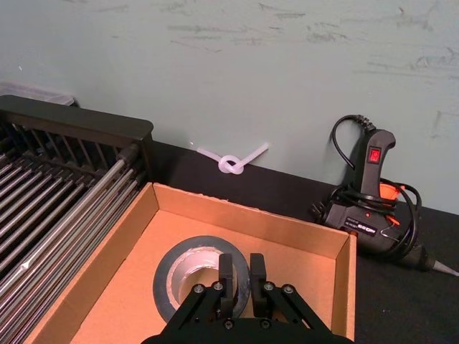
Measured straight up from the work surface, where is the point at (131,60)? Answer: Its height is 11.9 centimeters.
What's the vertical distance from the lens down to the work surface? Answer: It's 24.3 centimeters up.
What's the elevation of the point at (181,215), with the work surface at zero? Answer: It's 0.0 centimeters up.
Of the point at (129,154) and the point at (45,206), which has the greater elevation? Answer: It's the point at (129,154).
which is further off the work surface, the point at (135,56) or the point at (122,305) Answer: It's the point at (135,56).
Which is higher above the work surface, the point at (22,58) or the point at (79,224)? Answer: The point at (22,58) is higher.
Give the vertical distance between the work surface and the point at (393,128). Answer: It's 9.0 centimeters up.
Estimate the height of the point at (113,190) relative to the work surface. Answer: It's 6.3 centimeters up.
